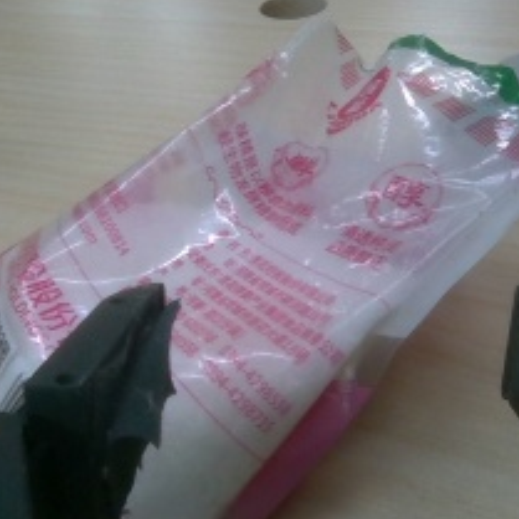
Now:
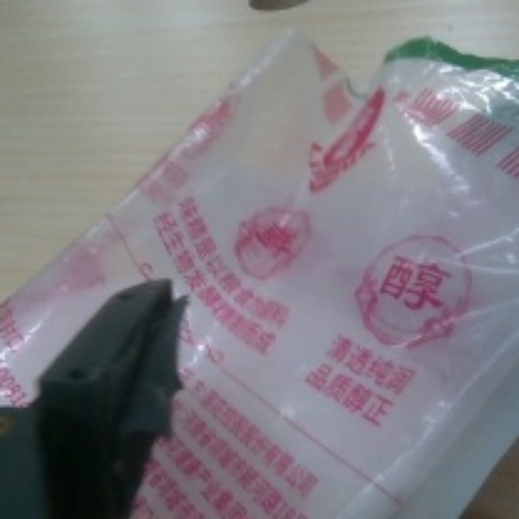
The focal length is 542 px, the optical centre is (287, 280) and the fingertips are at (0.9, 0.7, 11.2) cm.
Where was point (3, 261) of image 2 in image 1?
[43, 192]
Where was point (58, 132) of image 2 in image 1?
[84, 95]
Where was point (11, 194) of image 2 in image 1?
[44, 141]
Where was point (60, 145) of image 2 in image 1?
[87, 105]
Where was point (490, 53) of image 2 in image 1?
[467, 55]
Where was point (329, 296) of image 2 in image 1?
[342, 201]
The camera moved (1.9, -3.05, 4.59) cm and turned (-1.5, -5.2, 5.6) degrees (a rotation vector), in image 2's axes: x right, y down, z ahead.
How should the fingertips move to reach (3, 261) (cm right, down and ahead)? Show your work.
Same point in image 1: (43, 192)
Lens distortion: small
Without the rotation = (43, 192) rotated by (1.5, 5.2, -5.6) degrees = (91, 202)
Parallax in x = 91 − 3 = 88 px
Pixels from centre = 91 − 287 = -196 px
Depth = (focal length × move right − pixels from centre × move ahead) ÷ parallax = (542 × 1.9 − (-196) × 4.59) ÷ 88 = (1029.8 − (-899.64)) ÷ 88 = 1929.44 ÷ 88 = 21.9 cm
Right of the camera = (x − centre x) × depth ÷ focal length = (3 − 287) × 21.9 ÷ 542 = -11.5 cm
Down from the camera = (y − centre y) × depth ÷ focal length = (261 − 280) × 21.9 ÷ 542 = -0.8 cm
Offset = (right, down, depth) − fingertips = (-11.5, -0.8, 21.9) − (0.9, 0.7, 11.2) = (-12.4, -1.5, 10.7) cm
Would closing now pinch that exact spot? no
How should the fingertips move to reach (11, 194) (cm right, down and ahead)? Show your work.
Same point in image 1: (44, 141)
Lens distortion: small
Without the rotation = (44, 141) rotated by (1.5, 5.2, -5.6) degrees = (87, 153)
Parallax in x = 87 − 11 = 76 px
Pixels from centre = 87 − 287 = -200 px
Depth = (focal length × move right − pixels from centre × move ahead) ÷ parallax = (542 × 1.9 − (-200) × 4.59) ÷ 76 = (1029.8 − (-918)) ÷ 76 = 1947.8 ÷ 76 = 25.6 cm
Right of the camera = (x − centre x) × depth ÷ focal length = (11 − 287) × 25.6 ÷ 542 = -13.0 cm
Down from the camera = (y − centre y) × depth ÷ focal length = (194 − 280) × 25.6 ÷ 542 = -4.1 cm
Offset = (right, down, depth) − fingertips = (-13.0, -4.1, 25.6) − (0.9, 0.7, 11.2) = (-13.9, -4.8, 14.4) cm
Would closing now pinch that exact spot? no
